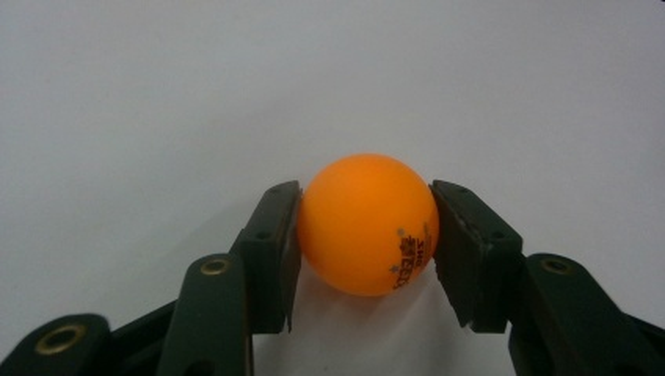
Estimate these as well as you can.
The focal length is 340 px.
Give the depth of point (179, 213) relative to the camera. Tell me briefly.

11.9 centimetres from the camera.

Point (472, 66) or point (55, 129), which one's closer? Answer in a sentence.

Point (55, 129) is nearer the lens.

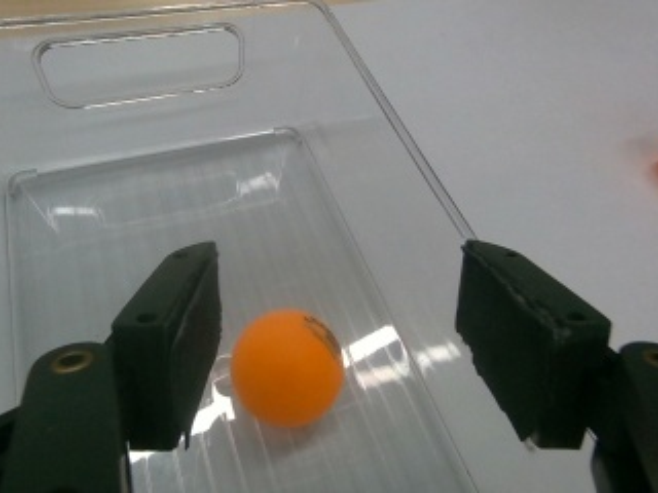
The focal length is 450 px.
Give the depth of point (562, 62) relative to the camera. Tell me briefly.

34.0 centimetres from the camera.

Point (305, 83) or point (256, 239), which one's closer? Answer in a sentence.

Point (256, 239) is nearer the lens.

